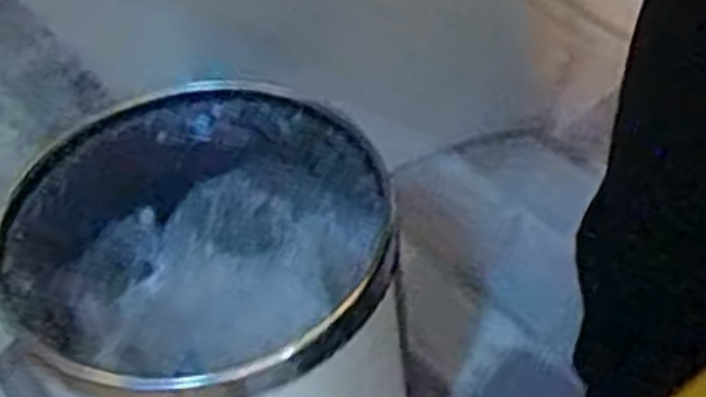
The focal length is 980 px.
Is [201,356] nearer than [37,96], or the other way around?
[201,356]

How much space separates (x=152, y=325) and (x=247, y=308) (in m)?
0.055

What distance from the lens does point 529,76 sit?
0.991m

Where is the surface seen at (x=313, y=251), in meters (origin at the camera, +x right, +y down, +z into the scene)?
(-0.023, 0.032, 0.599)

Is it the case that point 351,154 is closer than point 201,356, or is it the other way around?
point 201,356

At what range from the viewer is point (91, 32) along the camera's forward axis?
808mm

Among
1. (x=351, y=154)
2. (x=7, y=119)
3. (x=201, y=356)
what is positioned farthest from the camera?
(x=7, y=119)

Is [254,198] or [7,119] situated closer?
[254,198]

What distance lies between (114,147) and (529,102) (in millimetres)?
497

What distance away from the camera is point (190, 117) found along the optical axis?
2.101 feet

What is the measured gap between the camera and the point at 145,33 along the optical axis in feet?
2.658

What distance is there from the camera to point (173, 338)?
56.8 cm

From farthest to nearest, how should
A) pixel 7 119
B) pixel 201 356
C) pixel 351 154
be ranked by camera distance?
pixel 7 119
pixel 351 154
pixel 201 356

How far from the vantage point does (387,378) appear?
2.495 ft

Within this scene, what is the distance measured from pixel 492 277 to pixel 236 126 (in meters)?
0.311

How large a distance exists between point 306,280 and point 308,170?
72 mm

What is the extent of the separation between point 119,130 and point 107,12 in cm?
20.1

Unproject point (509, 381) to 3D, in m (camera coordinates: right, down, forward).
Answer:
(0.127, 0.149, 0.780)

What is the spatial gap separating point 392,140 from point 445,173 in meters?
0.063

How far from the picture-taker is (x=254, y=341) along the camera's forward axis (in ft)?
1.885

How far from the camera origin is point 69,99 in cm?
104.5

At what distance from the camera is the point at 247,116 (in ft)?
2.113

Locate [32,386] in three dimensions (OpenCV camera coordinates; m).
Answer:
(-0.257, 0.152, 0.812)
